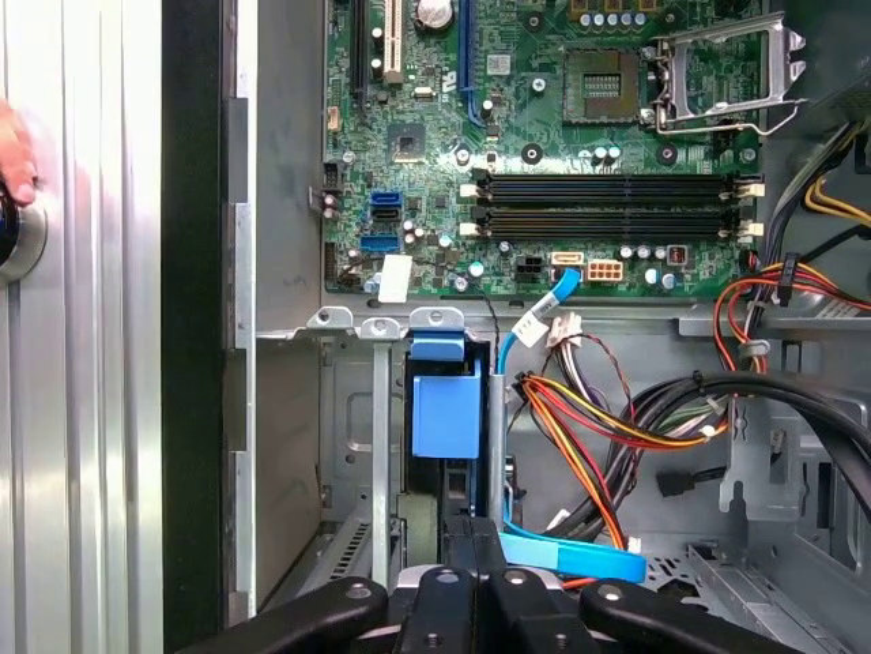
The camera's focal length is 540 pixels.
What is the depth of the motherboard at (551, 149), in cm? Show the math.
True span ~ 24.4 cm
Opposite edges: (324, 149), (758, 149)
Span in the image = 758 - 324 = 434 px
Distance from the camera = focal length * true span / span in the image = 540 * 24.4 / 434 = 30.4 cm
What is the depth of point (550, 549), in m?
0.212
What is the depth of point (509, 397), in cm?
31.6
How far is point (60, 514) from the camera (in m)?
0.348
